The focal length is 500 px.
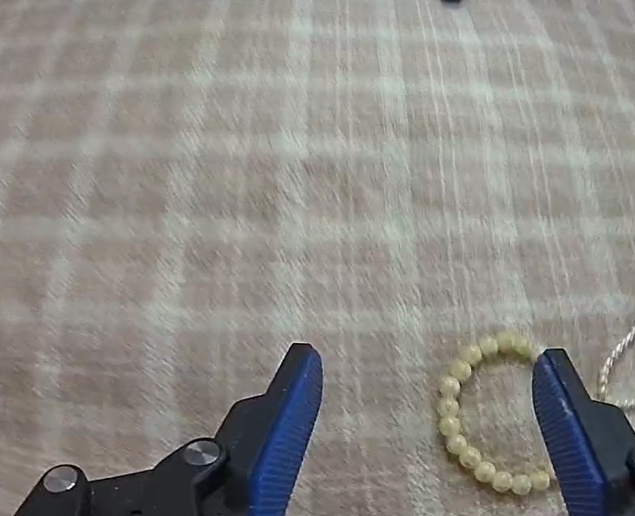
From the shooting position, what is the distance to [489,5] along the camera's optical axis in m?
0.268

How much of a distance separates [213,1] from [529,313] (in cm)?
23.8

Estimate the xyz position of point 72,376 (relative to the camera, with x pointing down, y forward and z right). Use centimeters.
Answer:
(4.6, 17.4, -9.8)

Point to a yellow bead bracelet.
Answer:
[486,415]

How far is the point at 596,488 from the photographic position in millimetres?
65

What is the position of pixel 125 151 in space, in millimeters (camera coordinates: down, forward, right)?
(-47, 214, -90)

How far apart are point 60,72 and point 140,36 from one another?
50mm

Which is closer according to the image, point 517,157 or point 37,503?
point 37,503

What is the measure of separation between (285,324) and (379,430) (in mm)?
52

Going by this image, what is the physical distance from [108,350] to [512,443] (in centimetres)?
15.7

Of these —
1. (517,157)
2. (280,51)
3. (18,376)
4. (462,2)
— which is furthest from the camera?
(462,2)

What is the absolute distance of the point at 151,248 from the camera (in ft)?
0.644

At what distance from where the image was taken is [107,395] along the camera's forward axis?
173 mm

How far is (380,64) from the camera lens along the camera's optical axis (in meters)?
0.242

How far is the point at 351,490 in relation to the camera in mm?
162

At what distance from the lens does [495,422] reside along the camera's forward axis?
171mm

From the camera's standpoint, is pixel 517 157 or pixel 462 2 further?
pixel 462 2

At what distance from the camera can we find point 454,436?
168mm
